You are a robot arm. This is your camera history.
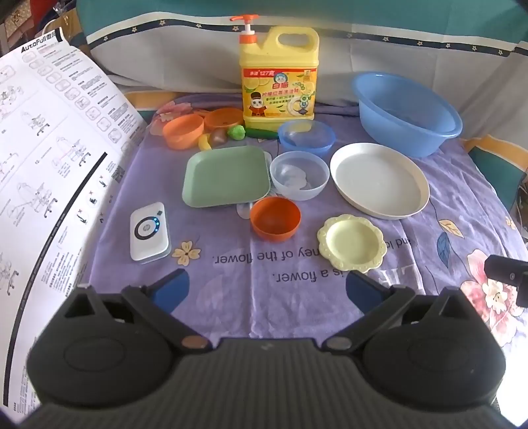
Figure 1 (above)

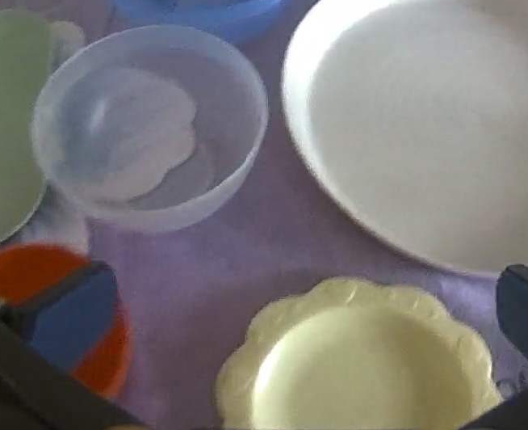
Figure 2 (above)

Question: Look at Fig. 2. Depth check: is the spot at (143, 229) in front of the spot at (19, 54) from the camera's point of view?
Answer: yes

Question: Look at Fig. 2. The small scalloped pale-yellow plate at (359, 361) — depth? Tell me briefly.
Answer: Approximately 21.3 cm.

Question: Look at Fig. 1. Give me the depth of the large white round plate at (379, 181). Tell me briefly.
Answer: That's 40.2 cm.

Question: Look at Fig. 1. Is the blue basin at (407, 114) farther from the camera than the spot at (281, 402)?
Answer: yes

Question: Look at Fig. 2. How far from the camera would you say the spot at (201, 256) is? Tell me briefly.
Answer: About 23.7 cm.

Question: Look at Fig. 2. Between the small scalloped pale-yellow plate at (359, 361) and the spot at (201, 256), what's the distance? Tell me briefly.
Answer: Approximately 7.3 cm.

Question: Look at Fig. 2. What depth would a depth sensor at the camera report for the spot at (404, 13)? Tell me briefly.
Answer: Depth: 30.0 cm.

